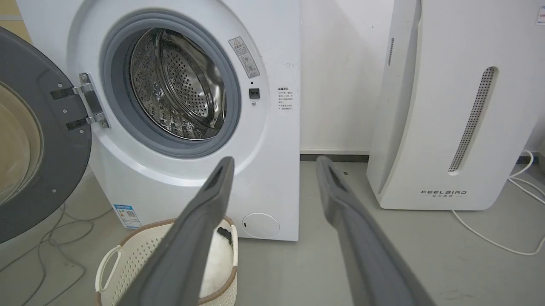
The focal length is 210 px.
**Question:** what depth is pixel (263, 136) at
A) 19.0 in
B) 37.6 in
**Answer:** A) 19.0 in

**Question:** what depth is pixel (292, 136) at
A) 18.4 in
B) 2.8 in
C) 9.8 in
D) 5.3 in
**Answer:** A) 18.4 in

**Question:** what depth is pixel (400, 230) at
A) 13.4 in
B) 26.8 in
C) 53.5 in
**Answer:** B) 26.8 in

**Question:** what depth is pixel (337, 103) at
A) 36.5 in
B) 303.2 in
C) 73.9 in
D) 149.7 in
**Answer:** A) 36.5 in

**Question:** what depth is pixel (265, 248) at
A) 17.4 in
B) 26.1 in
**Answer:** B) 26.1 in

**Question:** what depth is pixel (342, 79) at
A) 8.5 in
B) 69.6 in
C) 17.2 in
D) 34.6 in
**Answer:** D) 34.6 in

**Question:** Checking: how far is pixel (480, 157) from my camera right now?
A) 23.4 in
B) 13.4 in
C) 7.7 in
**Answer:** A) 23.4 in

